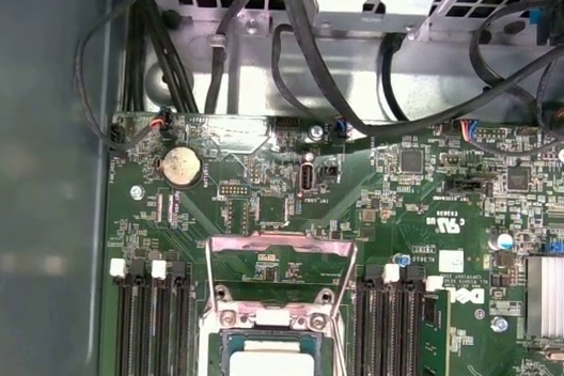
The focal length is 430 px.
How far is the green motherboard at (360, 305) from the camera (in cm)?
22.5
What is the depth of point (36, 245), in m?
0.161
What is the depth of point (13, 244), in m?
0.145
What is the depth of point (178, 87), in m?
0.239
